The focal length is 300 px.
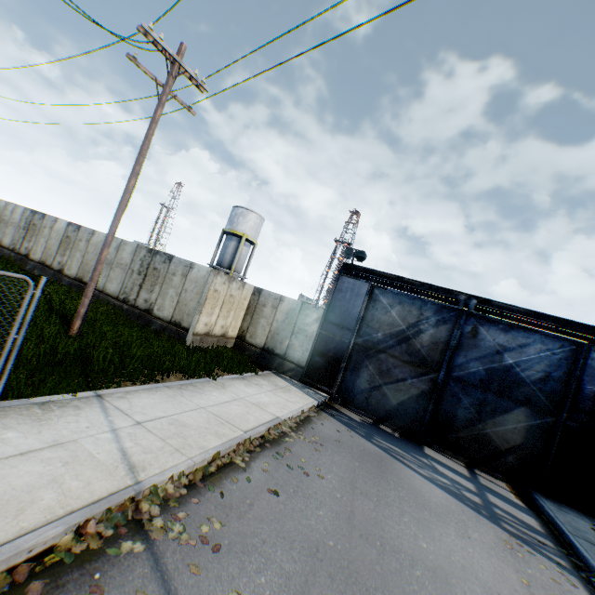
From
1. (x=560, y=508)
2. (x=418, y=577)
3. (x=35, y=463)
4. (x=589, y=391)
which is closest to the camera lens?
(x=35, y=463)

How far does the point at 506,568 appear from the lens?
18.6 ft

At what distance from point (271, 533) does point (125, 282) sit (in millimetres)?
13778

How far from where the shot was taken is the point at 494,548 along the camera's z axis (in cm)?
622

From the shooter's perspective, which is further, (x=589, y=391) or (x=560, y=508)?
(x=589, y=391)

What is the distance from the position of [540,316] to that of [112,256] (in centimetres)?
1955

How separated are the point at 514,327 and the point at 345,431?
301 inches

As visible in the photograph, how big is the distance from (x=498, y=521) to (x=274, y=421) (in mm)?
6175

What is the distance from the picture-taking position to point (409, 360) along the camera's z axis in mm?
12562

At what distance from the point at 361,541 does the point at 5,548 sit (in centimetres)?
474

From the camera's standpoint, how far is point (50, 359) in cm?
705

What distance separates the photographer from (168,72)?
30.7 feet

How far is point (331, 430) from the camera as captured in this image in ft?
31.8

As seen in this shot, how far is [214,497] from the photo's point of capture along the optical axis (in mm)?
4801

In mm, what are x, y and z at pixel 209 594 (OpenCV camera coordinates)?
(-973, 3290, 3295)

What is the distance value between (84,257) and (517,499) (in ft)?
70.9

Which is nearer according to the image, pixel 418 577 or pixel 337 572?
pixel 337 572

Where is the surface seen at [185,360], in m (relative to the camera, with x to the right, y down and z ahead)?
(-4.01, 2.25, 10.65)

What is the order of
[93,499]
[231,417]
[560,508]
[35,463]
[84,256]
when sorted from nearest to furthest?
[93,499]
[35,463]
[231,417]
[560,508]
[84,256]

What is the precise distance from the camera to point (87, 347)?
8.22 meters

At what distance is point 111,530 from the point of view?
11.9 feet

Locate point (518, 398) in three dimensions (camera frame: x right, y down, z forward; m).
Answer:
(8.16, 3.73, 11.00)

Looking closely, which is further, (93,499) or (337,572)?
(337,572)
